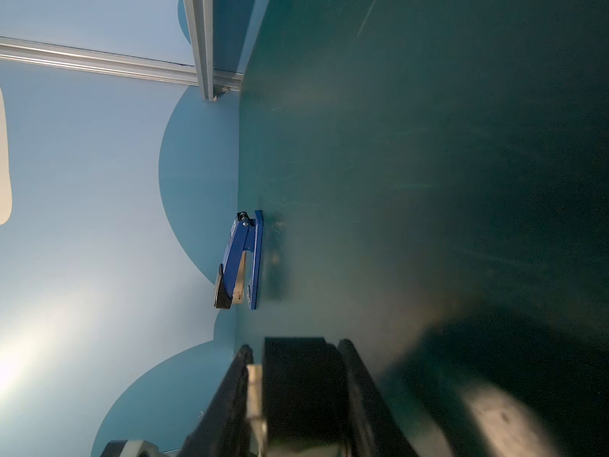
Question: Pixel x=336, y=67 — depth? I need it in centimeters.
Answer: 13 cm

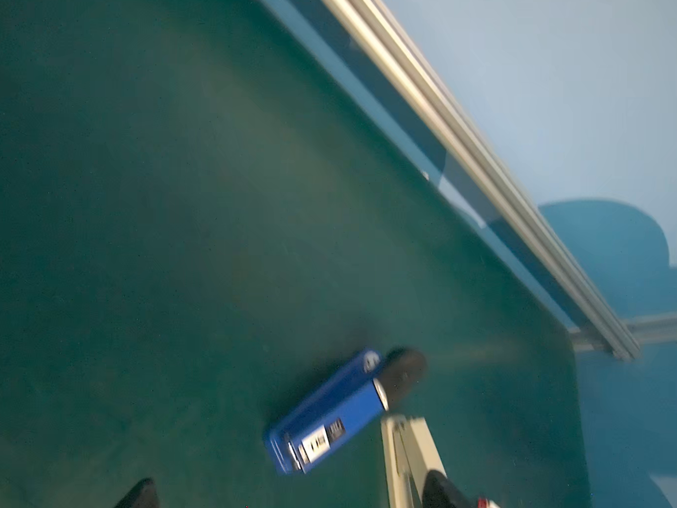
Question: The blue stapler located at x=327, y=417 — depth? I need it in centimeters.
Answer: 24 cm

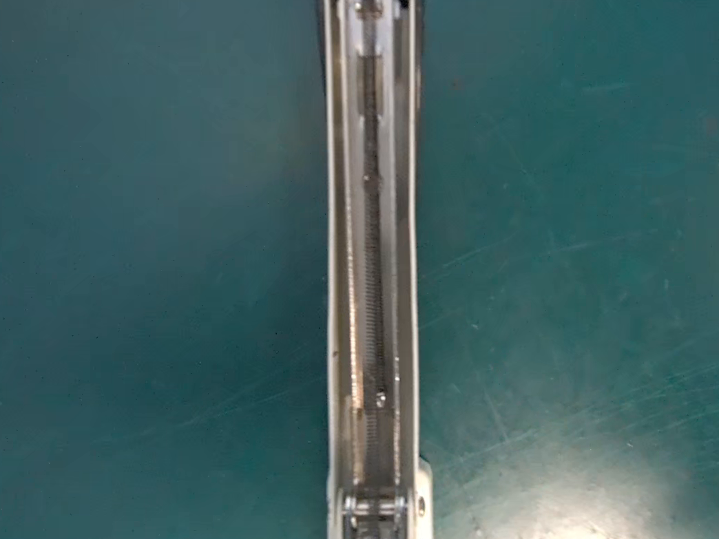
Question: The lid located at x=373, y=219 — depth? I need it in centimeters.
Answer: 13 cm

